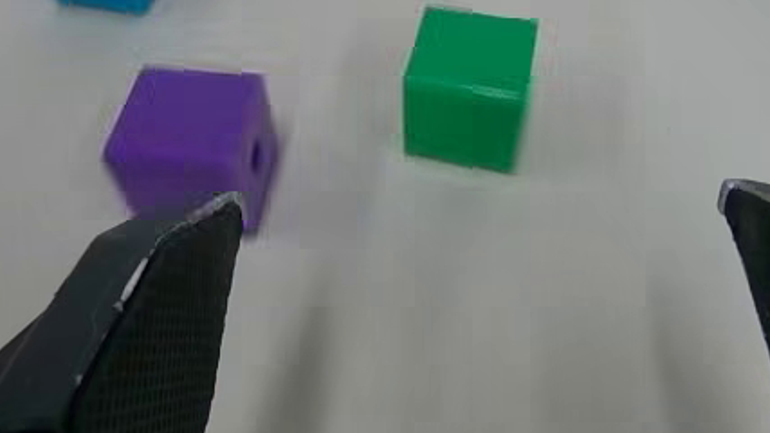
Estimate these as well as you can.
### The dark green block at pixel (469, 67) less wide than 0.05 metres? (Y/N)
Y.

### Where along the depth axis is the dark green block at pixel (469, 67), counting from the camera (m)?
0.170 metres.

